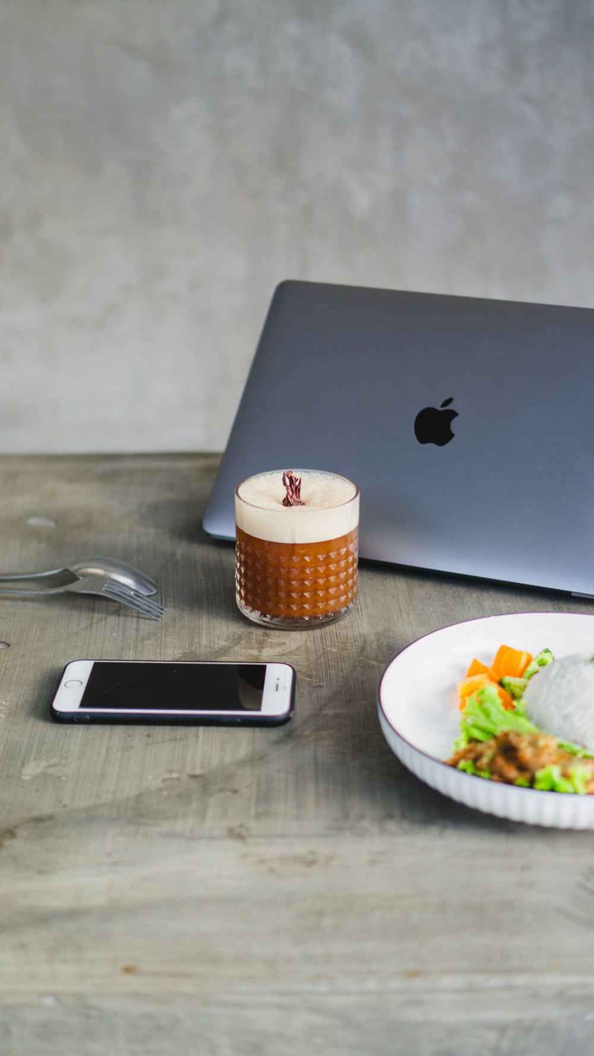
1. how wide would u say the textured drinking glass is
In inches, please.
roughly 3.0 inches
2. Looking at this picture, how long is the white iphone? In inches, please.
roughly 5.4 inches
3. What's the length of the vector from the foam on drink at (297, 519) to the textured drinking glass at (296, 548)? In inches, please.
roughly 0.7 inches
4. Roughly how long would you say the foam on drink is? In inches, please.
roughly 3.1 inches
